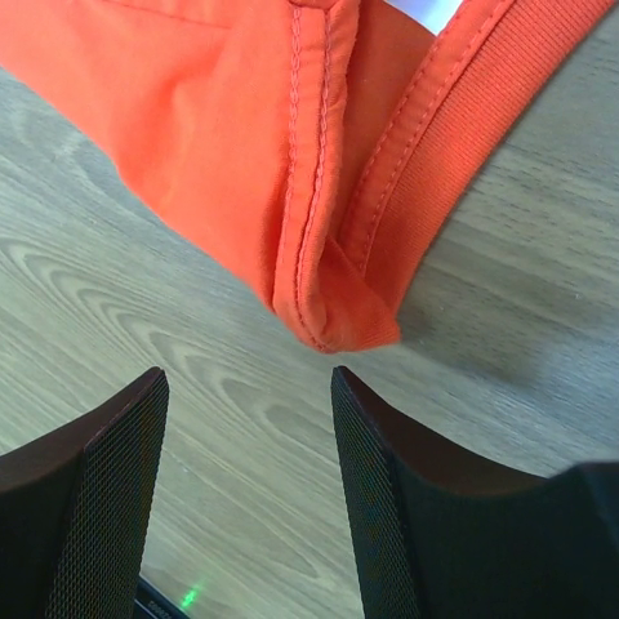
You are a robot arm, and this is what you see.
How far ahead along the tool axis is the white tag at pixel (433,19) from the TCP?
approximately 0.059 metres

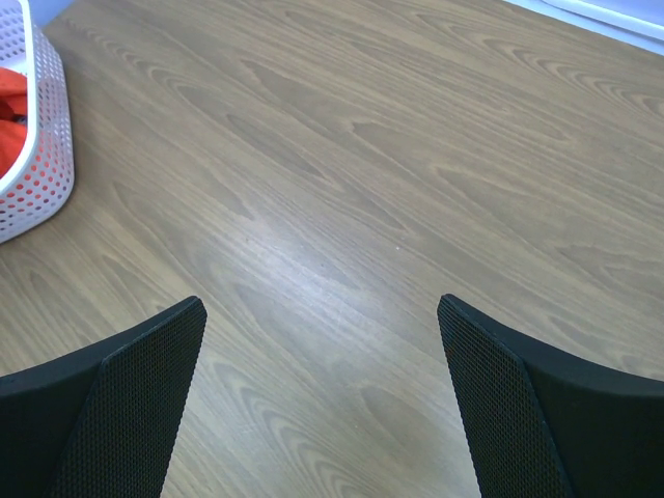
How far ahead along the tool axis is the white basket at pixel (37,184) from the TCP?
approximately 0.250 metres

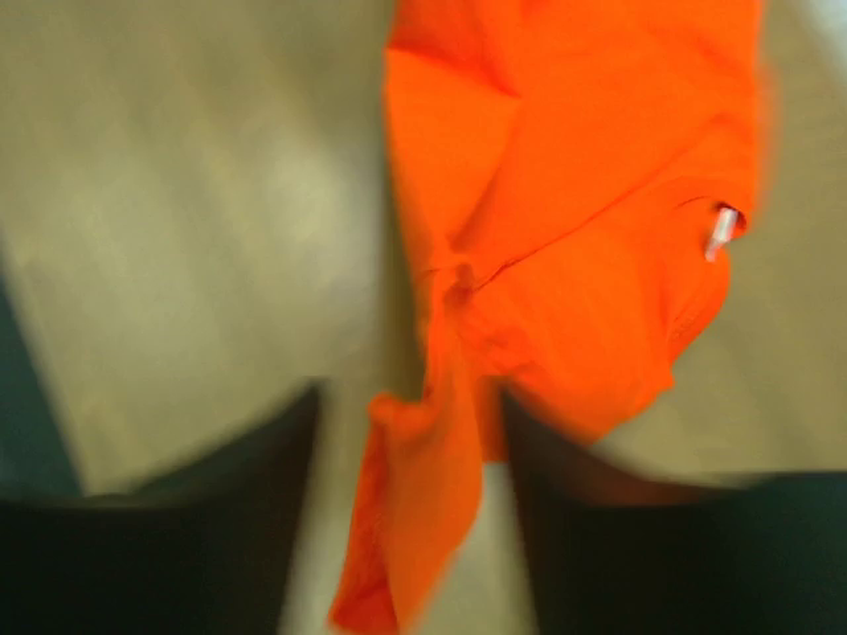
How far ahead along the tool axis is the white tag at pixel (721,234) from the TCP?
approximately 0.214 metres

